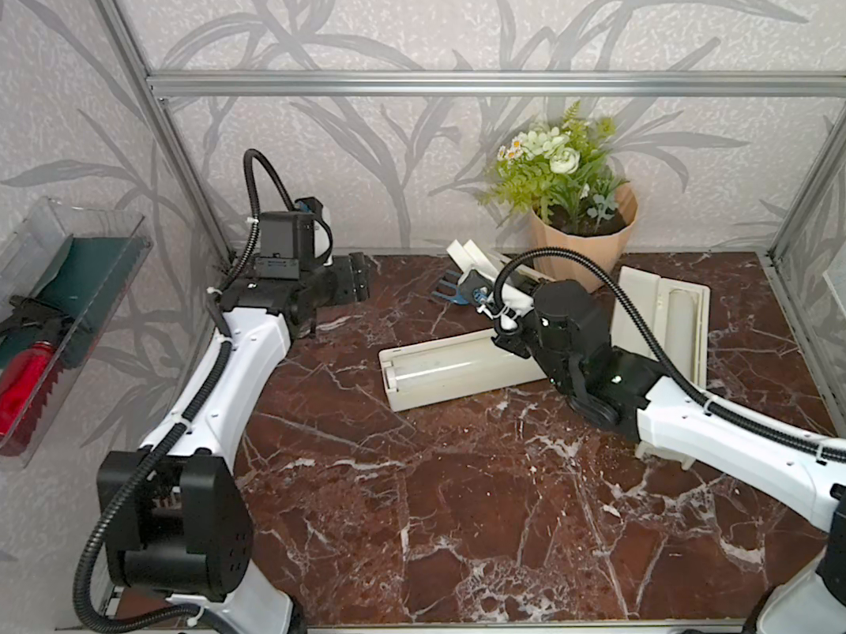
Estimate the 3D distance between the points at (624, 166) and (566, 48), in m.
0.272
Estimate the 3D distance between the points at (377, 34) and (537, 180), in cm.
34.2
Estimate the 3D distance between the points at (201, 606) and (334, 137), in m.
0.792
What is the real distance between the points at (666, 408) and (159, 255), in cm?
91.4
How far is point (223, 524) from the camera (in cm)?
45.5
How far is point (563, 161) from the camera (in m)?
0.939
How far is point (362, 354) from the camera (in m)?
1.072
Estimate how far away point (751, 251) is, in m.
1.247
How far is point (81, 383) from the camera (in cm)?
65.7
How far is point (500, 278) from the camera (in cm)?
62.8
